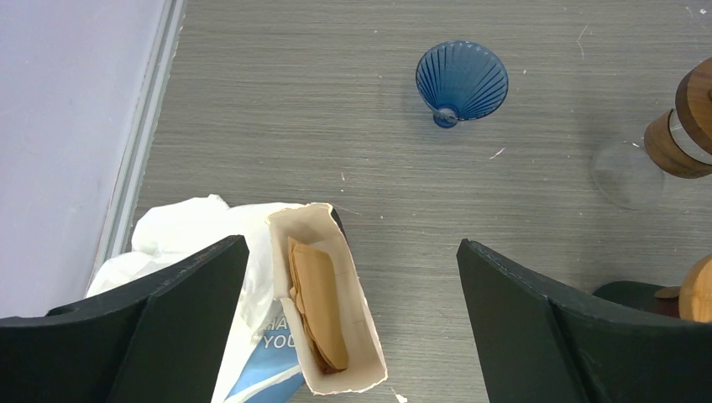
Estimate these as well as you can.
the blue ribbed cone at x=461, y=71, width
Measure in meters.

It measures about 0.090 m.

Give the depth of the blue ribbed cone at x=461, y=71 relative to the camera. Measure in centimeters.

Estimated at 39.6 cm.

